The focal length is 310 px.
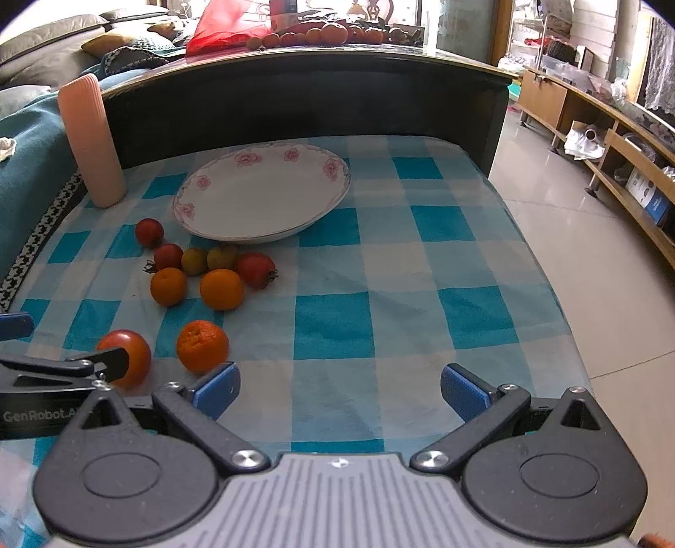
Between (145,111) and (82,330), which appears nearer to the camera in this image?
(82,330)

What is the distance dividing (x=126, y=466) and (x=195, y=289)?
22.4 cm

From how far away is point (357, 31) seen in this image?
1.581ft

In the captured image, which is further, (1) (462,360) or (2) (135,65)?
(2) (135,65)

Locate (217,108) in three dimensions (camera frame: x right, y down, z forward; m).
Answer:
(-0.171, -0.258, 0.361)

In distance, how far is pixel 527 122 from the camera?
1.520 meters

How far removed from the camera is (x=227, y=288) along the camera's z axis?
22.2cm

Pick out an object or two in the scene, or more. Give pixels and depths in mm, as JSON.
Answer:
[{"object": "blue-checked tablecloth", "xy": [333, 320], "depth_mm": 230}, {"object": "dark curved counter", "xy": [303, 93], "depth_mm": 358}]

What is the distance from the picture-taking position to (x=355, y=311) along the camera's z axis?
0.235 meters

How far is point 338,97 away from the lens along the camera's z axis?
366 mm

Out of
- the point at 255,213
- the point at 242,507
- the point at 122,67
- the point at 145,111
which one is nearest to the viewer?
the point at 242,507

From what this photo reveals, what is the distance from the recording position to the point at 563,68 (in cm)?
96.5

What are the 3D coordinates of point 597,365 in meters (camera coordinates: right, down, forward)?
(0.575, 0.162, 0.511)

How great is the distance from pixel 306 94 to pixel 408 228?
241 millimetres

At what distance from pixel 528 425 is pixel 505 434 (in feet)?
0.050

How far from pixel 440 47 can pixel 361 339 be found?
2882 millimetres

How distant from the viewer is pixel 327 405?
7.43 inches

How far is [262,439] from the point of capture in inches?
6.84
